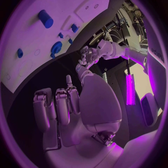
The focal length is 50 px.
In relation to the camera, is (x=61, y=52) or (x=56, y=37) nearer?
(x=56, y=37)

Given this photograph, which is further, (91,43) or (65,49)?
(91,43)

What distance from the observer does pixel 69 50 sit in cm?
39.4

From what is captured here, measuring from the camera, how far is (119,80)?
1.691 m

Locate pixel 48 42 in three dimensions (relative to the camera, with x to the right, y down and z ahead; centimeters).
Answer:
(-12.5, -12.1, 11.8)

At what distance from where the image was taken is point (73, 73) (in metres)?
0.959

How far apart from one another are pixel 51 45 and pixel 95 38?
5.319 feet

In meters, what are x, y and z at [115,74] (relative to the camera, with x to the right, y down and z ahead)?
(1.695, -0.396, 2.090)

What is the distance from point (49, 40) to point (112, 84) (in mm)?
2330

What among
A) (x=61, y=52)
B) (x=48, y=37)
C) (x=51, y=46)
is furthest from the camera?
(x=61, y=52)

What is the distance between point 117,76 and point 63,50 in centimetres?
244.1

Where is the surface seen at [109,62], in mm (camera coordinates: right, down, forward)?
(1655, -1078, 2582)

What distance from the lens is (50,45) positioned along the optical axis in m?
0.145

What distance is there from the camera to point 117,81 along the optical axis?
177.9 cm

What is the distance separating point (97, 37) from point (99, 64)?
180.0 centimetres

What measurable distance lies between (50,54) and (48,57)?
1.7 centimetres

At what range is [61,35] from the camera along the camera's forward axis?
137 millimetres

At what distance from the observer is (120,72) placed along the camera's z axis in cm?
184.1

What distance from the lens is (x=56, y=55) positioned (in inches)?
10.22

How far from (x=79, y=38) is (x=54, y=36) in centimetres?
28.3

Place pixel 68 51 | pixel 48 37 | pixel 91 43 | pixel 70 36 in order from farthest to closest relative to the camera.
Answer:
pixel 91 43 → pixel 68 51 → pixel 70 36 → pixel 48 37

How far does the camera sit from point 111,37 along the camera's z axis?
0.904 meters
